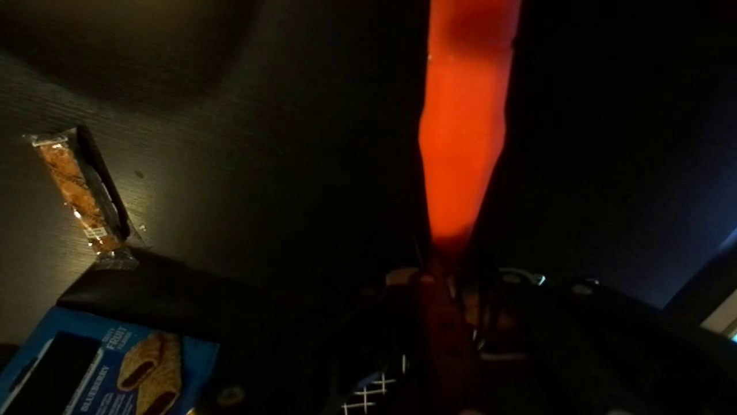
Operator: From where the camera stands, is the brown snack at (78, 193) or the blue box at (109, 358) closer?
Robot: The brown snack.
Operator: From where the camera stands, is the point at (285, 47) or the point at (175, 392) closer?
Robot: The point at (285, 47).
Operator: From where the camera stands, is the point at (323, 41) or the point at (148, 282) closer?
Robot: The point at (323, 41).
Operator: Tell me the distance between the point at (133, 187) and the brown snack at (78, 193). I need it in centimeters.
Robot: It's about 4.7 cm.
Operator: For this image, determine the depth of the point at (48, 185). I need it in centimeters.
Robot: It's 43.2 cm away.
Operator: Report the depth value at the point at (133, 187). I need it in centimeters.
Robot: The depth is 44.0 cm.
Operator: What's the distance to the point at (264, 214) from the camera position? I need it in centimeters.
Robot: I'd say 46.8 cm.
